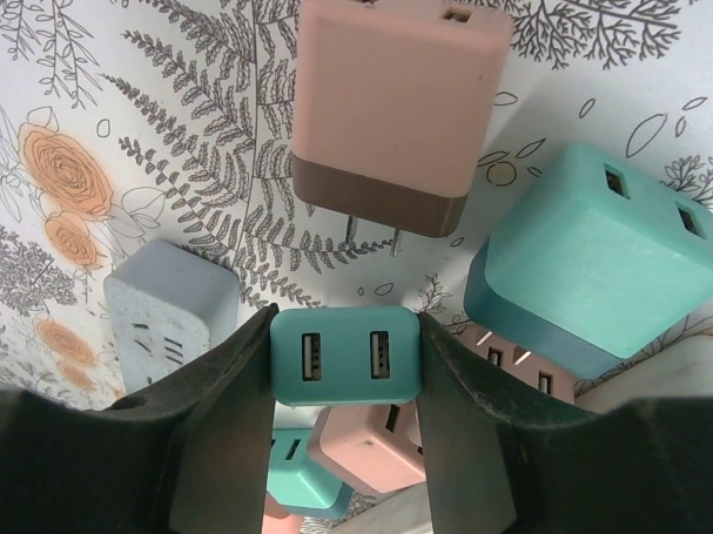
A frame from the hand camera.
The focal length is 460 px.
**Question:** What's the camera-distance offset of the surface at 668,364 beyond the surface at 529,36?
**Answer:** 3.4 centimetres.

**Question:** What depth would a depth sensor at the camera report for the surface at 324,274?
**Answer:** 16.5 centimetres.

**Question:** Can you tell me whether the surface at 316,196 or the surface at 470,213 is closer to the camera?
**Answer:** The surface at 316,196.

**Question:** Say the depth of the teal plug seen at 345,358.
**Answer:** 12.2 centimetres.

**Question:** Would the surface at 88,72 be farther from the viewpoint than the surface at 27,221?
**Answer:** No.

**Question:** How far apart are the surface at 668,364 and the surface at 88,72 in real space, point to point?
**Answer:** 19.3 centimetres.

